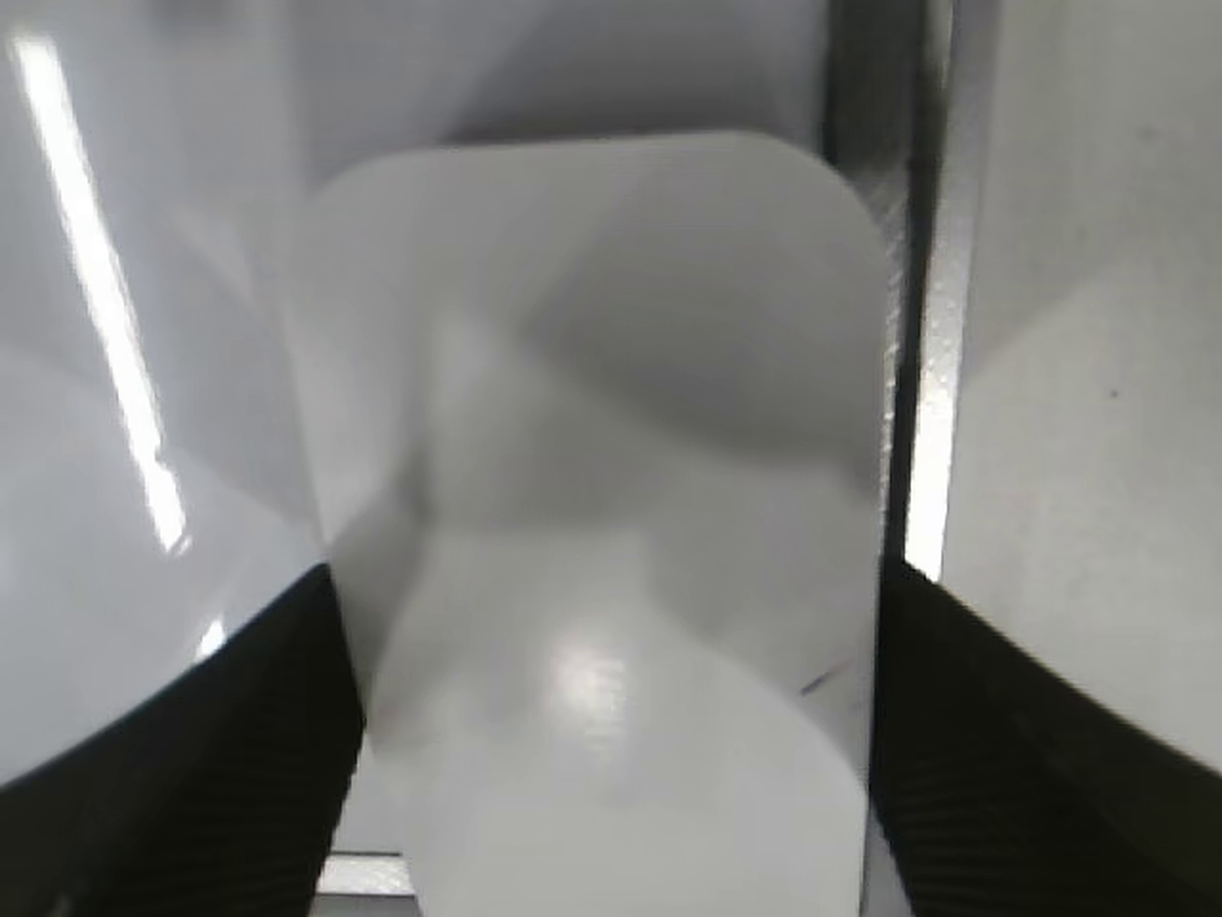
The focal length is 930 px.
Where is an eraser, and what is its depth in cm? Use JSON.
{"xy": [592, 516], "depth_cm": 9.9}
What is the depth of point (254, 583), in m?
0.158
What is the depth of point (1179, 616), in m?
0.157
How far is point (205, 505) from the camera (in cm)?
15.1
